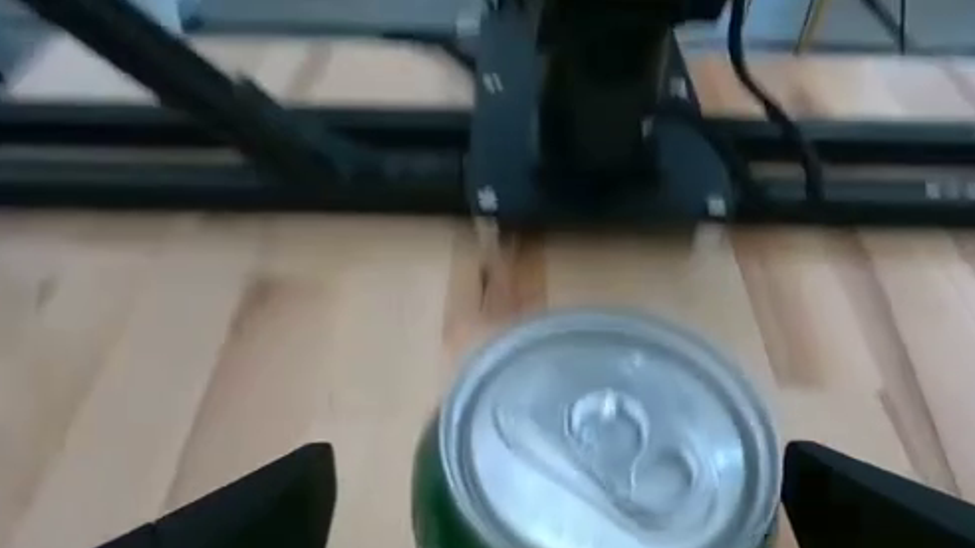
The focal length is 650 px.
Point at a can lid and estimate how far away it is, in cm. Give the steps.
Location: (610, 433)
Edges: (443, 457), (775, 457)
Apparent size = 775 - 443 = 332 px
Real size ≈ 5.3 cm
Depth = focal length · real size / apparent size = 650 · 5.3 / 332 = 10.4 cm
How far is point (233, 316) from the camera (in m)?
0.284
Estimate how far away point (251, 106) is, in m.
0.287
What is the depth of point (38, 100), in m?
0.353
